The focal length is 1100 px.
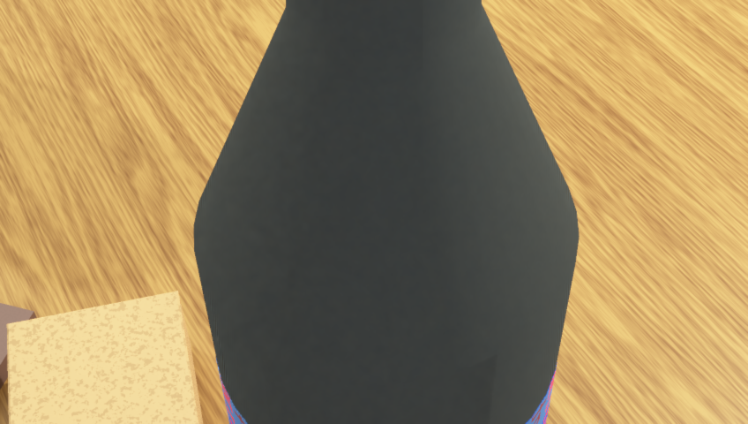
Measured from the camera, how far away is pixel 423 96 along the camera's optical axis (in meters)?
0.172

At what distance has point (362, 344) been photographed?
189 millimetres

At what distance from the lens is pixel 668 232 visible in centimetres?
46.1

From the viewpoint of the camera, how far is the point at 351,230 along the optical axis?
0.181 meters

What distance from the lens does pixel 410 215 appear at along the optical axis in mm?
179

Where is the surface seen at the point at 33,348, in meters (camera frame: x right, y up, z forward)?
(-0.119, -0.048, 0.383)

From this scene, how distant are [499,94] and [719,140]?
343 mm

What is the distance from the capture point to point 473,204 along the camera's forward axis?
182mm

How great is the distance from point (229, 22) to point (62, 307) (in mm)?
190

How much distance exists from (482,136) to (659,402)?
0.255 meters

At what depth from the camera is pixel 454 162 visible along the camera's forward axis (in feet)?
0.584

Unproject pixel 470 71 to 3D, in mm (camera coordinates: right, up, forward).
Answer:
(15, 22, 175)

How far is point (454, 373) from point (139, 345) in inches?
8.38

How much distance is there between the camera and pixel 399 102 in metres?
0.171

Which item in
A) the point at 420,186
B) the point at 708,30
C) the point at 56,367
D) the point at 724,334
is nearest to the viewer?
the point at 420,186

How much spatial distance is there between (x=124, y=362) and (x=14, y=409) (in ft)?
0.127

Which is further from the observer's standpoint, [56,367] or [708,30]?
[708,30]

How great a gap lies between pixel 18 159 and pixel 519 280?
35.7 cm

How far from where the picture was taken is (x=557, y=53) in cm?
54.1

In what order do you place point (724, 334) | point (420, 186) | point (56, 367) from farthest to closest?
1. point (724, 334)
2. point (56, 367)
3. point (420, 186)

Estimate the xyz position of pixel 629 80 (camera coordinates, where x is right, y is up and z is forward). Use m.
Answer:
(0.123, 0.063, 0.526)

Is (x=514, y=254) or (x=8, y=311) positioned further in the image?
(x=8, y=311)

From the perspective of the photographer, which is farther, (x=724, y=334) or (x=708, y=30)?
(x=708, y=30)
